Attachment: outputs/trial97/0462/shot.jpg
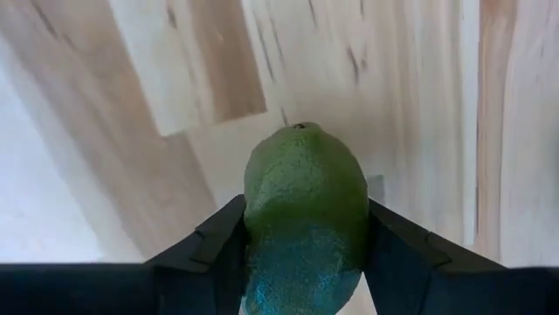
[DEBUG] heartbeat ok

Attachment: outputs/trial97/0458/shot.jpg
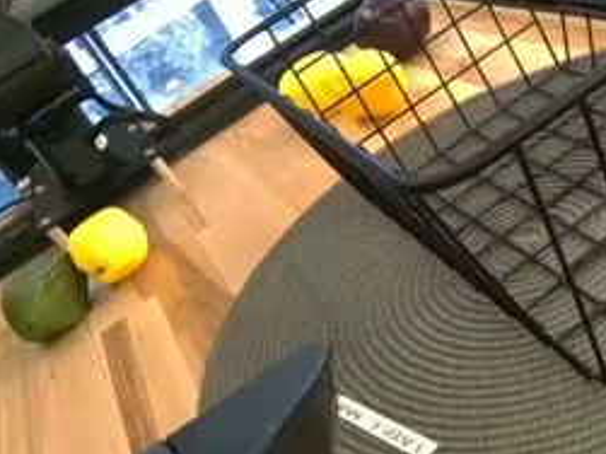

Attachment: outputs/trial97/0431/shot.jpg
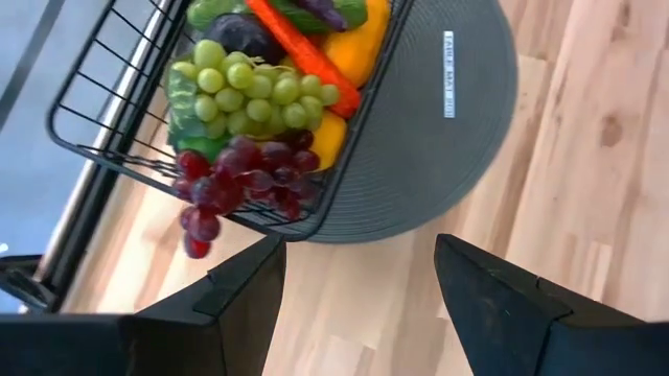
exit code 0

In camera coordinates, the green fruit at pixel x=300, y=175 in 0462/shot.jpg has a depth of 8.2 centimetres.
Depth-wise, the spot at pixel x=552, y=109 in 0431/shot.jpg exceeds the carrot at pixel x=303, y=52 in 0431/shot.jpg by 4.5 centimetres.
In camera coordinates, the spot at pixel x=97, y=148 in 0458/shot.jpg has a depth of 75.4 centimetres.
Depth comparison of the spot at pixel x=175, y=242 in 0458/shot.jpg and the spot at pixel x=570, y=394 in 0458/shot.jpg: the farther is the spot at pixel x=175, y=242 in 0458/shot.jpg.
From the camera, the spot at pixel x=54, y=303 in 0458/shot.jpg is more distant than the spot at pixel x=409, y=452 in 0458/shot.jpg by 25.3 centimetres.
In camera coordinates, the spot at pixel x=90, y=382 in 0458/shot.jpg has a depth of 50.8 centimetres.
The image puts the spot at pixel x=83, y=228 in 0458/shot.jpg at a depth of 59.6 centimetres.
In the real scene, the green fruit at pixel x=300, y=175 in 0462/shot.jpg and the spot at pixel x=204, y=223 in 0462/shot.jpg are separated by 3.0 centimetres, point to point.
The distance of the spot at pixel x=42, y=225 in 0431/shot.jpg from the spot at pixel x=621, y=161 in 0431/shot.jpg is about 174.9 centimetres.
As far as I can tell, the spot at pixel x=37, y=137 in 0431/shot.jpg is 138.5 centimetres from the camera.
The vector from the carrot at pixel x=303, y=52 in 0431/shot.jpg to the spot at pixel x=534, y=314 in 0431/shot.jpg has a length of 27.8 centimetres.
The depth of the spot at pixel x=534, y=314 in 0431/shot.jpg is 6.3 centimetres.
